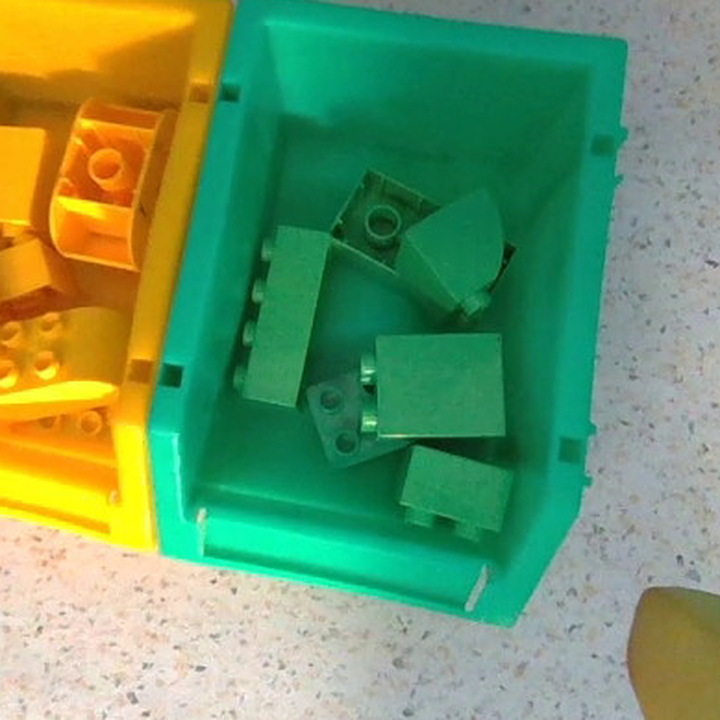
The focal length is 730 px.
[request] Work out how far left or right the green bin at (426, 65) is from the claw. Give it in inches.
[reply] The sideways correction needed to align the end effector with the green bin at (426, 65) is 1.6 in to the right.
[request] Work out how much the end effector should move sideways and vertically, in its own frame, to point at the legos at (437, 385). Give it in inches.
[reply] To center the legos at (437, 385) on the tool axis, the gripper moves 1.7 in to the right and 1.3 in down.
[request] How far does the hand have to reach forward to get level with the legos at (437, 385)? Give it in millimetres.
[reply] The axial distance from the jaws to the legos at (437, 385) is 126 mm.
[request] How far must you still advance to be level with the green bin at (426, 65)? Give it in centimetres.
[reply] The approach depth from the fingertips to the green bin at (426, 65) is about 17.7 cm.
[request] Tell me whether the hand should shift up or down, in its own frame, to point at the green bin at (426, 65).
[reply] In the gripper's frame, the vertical direction toward the green bin at (426, 65) is up.
